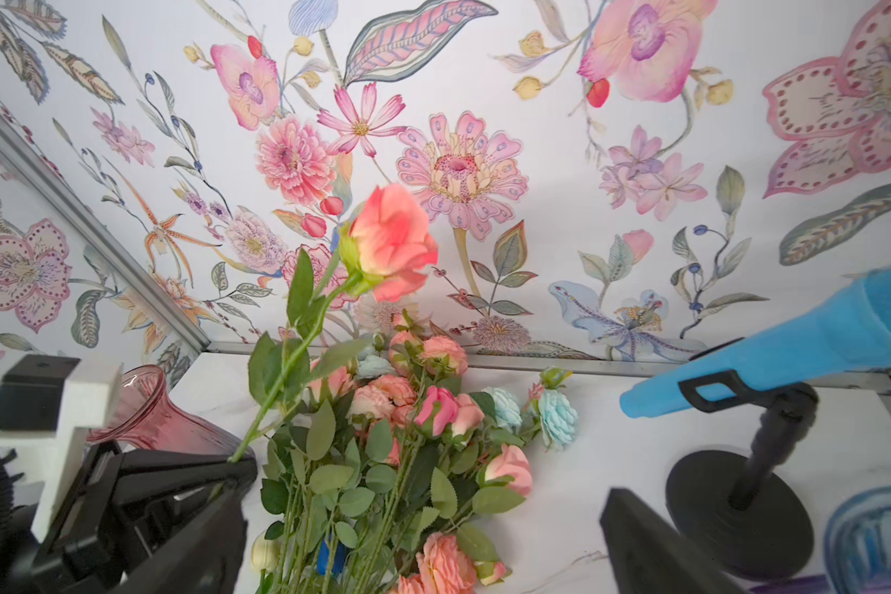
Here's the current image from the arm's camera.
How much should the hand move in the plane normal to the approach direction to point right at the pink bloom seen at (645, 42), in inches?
right 7.1 in, then up 5.5 in
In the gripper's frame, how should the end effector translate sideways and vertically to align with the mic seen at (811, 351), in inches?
right 9.0 in, then down 1.1 in
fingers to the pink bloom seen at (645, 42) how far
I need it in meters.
~0.375 m
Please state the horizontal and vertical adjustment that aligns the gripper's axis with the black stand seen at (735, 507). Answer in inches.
right 12.0 in, then down 9.1 in
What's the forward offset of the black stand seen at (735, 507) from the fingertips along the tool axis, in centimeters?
~17.8 cm
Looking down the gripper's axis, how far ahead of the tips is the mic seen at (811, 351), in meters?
~0.121 m
